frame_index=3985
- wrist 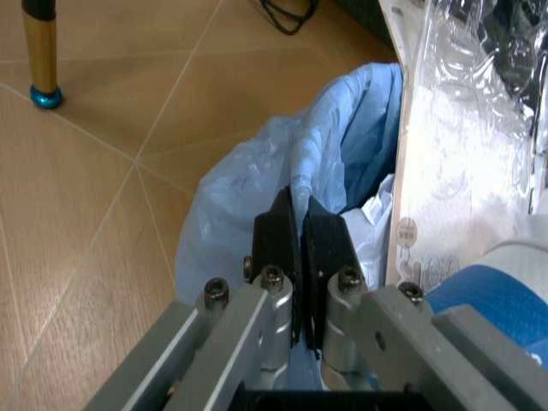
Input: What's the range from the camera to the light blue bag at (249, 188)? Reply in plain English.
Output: The depth is 153 millimeters.
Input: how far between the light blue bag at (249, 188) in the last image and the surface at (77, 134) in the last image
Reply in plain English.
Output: approx 323 millimeters
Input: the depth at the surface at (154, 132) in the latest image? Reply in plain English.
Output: About 402 millimeters from the camera.
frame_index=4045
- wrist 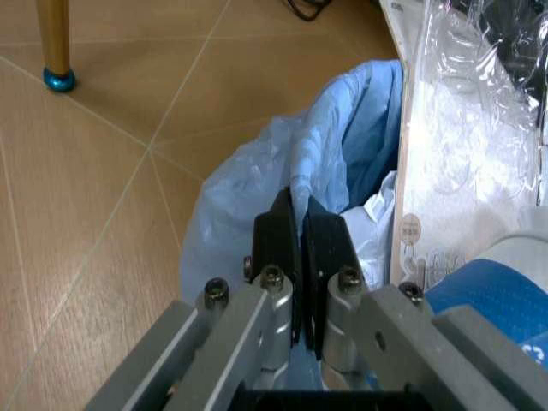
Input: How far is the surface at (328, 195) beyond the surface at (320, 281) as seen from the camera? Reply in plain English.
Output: About 70 millimeters.
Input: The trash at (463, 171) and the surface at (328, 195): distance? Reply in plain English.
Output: The distance is about 87 millimeters.
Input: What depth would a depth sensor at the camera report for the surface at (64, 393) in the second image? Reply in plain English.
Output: The surface at (64, 393) in the second image sits about 252 millimeters away.
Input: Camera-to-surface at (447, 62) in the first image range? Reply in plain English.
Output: It's 163 millimeters away.
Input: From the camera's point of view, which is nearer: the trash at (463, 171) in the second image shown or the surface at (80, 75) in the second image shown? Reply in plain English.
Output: That would be the trash at (463, 171) in the second image shown.
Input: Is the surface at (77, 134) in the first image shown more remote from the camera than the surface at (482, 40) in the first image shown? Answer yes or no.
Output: Yes
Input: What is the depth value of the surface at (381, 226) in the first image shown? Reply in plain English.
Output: Its depth is about 157 millimeters.
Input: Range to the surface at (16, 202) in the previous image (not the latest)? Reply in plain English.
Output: Maybe 306 millimeters.
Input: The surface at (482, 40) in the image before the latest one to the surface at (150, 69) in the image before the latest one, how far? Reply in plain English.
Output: About 428 millimeters, straight-line.
